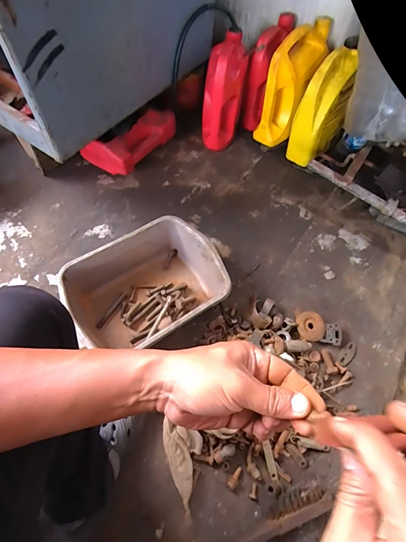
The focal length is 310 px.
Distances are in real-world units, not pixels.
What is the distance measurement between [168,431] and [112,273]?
0.380 m

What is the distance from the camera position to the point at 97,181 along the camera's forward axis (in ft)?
3.037

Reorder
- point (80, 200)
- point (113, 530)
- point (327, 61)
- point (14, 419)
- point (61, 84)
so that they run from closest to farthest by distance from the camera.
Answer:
point (14, 419) < point (113, 530) < point (61, 84) < point (327, 61) < point (80, 200)

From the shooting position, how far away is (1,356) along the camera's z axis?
246 mm

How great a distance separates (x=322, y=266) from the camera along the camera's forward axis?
82.7 cm

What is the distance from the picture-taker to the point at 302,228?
0.884m

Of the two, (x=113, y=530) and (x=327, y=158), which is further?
(x=327, y=158)

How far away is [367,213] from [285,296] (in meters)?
0.372

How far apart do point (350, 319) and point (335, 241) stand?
0.231 meters

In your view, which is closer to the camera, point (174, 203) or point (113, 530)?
point (113, 530)

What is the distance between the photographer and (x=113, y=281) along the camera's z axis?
776 mm

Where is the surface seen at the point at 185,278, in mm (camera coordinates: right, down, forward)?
(-45, 20, 792)

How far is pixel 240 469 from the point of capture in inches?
23.34

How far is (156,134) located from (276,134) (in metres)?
0.363

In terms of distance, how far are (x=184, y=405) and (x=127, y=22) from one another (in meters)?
0.750

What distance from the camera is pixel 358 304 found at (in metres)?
0.775

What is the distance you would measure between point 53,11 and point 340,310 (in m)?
0.835

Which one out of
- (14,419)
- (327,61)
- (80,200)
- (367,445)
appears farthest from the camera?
(80,200)

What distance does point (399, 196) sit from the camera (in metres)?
0.783

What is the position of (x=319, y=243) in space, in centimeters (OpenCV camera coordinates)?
(32.6, -7.7, 86.4)

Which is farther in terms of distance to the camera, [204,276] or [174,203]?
[174,203]

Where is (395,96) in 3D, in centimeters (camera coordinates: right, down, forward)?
(40.3, -36.5, 65.3)

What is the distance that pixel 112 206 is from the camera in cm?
89.3
